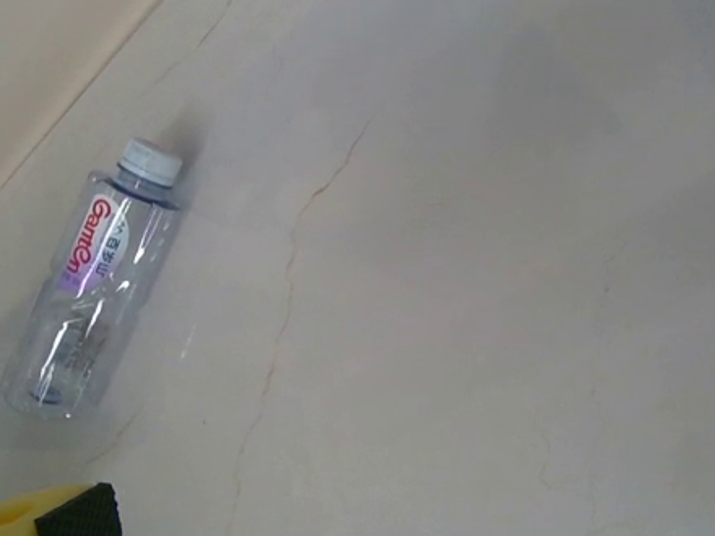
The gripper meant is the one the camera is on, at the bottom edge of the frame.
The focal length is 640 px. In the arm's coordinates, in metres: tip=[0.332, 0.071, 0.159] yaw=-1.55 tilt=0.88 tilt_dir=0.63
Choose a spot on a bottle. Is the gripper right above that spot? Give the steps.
Bottle: pixel (116, 244)
Going straight down, the gripper lands at: (679, 472)
Error right in the picture ≈ -0.292 m
Error up in the picture ≈ 0.118 m
Picture right, in the arm's axes = (cos(yaw), sin(yaw)) = (cos(-1.55), sin(-1.55)) = (0.021, -1.000)
Picture up, in the arm's axes = (-sin(yaw), cos(yaw)) = (1.000, 0.021)
Move = error right × picture right + error up × picture up = -0.292 × (0.021, -1.000) + 0.118 × (1.000, 0.021) = (0.112, 0.294) m
Target = tip + move = (0.332, 0.071) + (0.112, 0.294) = (0.444, 0.365) m
Length of the move = √(0.112² + 0.294²) = 0.315 m
Lined up (within 0.02 m)? 0.315 ≥ 0.02, so no
